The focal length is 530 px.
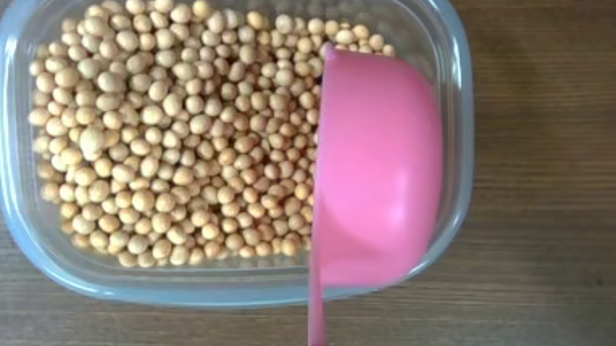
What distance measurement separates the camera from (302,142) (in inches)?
8.31

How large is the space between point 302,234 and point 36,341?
5.66 inches

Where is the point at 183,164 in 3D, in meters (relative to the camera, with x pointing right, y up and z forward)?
(-0.045, 0.003, 0.190)

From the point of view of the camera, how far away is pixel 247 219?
199 mm

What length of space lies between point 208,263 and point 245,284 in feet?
0.067

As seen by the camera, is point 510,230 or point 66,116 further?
point 510,230

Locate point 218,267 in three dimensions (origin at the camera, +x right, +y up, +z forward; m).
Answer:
(-0.032, -0.034, 0.188)

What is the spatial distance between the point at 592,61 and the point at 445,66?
4.70 inches

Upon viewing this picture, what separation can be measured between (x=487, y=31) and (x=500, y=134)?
5.0 centimetres

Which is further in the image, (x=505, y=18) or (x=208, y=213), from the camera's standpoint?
(x=505, y=18)

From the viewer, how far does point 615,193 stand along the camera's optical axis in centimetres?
25.8

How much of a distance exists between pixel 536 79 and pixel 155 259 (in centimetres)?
19.5

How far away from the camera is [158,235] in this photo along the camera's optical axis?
18.7cm

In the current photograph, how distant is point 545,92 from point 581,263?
8.8 cm

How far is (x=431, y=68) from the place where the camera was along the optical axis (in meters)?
0.193

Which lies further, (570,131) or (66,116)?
(570,131)

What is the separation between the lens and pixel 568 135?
25.6 centimetres

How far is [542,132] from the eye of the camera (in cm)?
25.5

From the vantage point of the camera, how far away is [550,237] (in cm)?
25.6

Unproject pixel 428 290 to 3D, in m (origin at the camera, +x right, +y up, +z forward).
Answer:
(0.059, -0.058, 0.254)

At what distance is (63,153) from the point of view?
17.7cm
